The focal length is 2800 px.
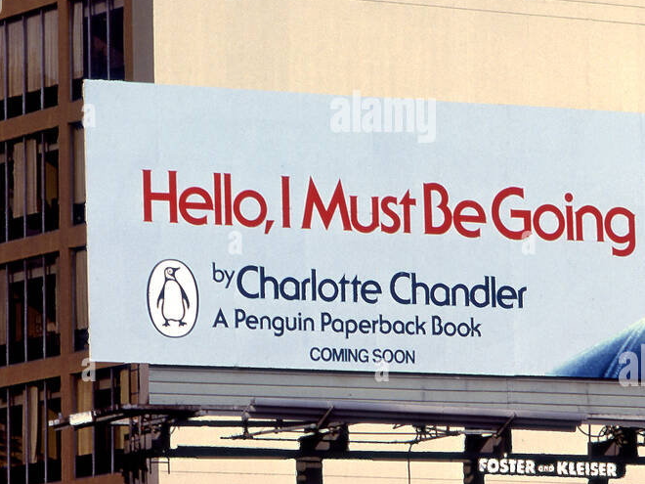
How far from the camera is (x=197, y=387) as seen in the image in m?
58.7

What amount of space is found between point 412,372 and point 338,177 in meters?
4.69

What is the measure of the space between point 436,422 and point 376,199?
21.9 feet

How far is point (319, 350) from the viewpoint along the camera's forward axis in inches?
2422

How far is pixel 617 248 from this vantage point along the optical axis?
67519 millimetres

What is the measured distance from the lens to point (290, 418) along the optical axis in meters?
57.1

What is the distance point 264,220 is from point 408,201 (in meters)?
3.86

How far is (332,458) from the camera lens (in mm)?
57281

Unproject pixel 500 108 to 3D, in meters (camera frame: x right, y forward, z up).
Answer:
(4.17, 65.43, 3.13)

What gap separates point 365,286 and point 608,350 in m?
6.38

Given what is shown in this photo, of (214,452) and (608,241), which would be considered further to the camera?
(608,241)

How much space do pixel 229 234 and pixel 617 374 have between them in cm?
1002

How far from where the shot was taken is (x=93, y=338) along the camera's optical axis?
192 ft

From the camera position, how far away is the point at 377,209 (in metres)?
63.6

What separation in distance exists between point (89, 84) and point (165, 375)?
6767 mm

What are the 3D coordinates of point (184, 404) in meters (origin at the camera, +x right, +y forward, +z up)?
(-2.87, 58.38, -3.37)

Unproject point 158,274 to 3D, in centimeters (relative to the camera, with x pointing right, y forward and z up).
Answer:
(-352, 6035, -69)

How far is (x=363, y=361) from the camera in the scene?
61938 mm

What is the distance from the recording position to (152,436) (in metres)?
68.5
